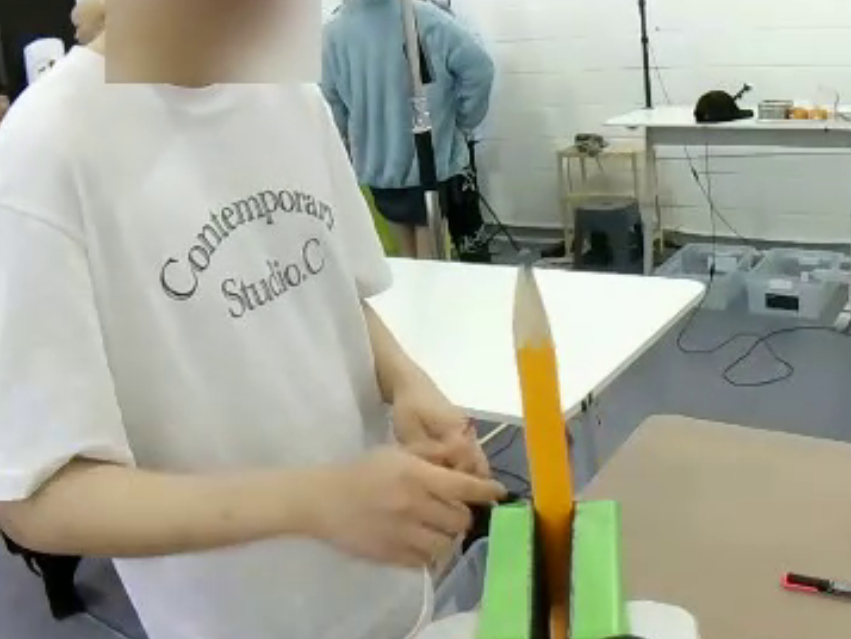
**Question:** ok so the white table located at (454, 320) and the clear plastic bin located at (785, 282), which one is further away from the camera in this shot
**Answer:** clear plastic bin

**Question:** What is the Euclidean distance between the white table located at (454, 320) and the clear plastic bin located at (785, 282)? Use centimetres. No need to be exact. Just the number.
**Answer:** 253

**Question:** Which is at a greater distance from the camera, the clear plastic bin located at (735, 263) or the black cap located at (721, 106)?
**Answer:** clear plastic bin

